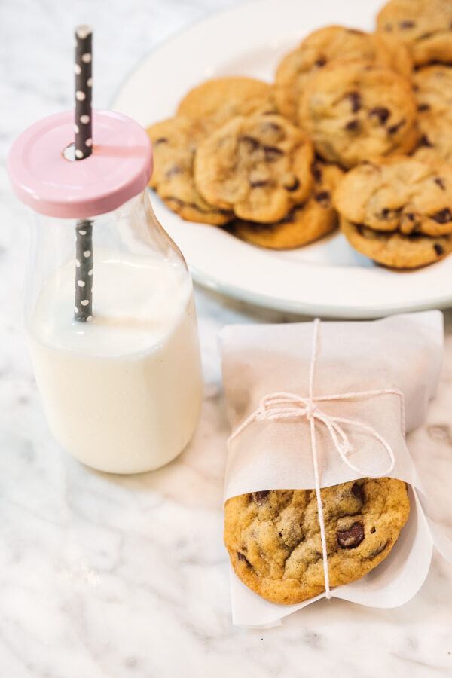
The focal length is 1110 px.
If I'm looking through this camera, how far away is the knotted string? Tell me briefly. 45.1 centimetres, roughly.
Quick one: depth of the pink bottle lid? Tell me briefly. 38.0 centimetres.
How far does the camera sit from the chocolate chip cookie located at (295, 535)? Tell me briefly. 43.8 centimetres, roughly.
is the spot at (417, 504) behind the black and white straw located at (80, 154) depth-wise Yes.
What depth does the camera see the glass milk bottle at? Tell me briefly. Approximately 42.6 centimetres.
